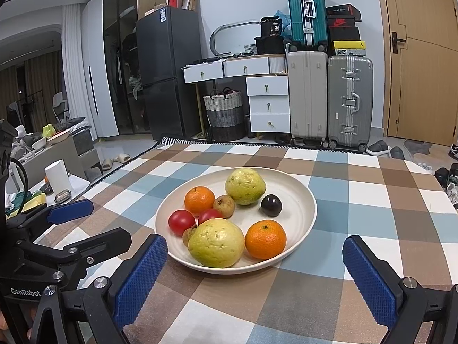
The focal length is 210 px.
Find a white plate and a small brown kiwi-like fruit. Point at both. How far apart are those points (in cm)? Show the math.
White plate: at (297, 215), depth ≈ 26.2 cm
Small brown kiwi-like fruit: at (224, 204), depth ≈ 25.7 cm
Difference across the image ≈ 9.2 cm
Depth difference = 26.2 − 25.7 = 0.5 cm
Distance = √(difference across the image² + depth difference²) = √(9.2² + 0.5²) = 9.2 cm
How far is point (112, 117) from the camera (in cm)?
285.1
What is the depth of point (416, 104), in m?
1.776
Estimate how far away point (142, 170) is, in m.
0.444
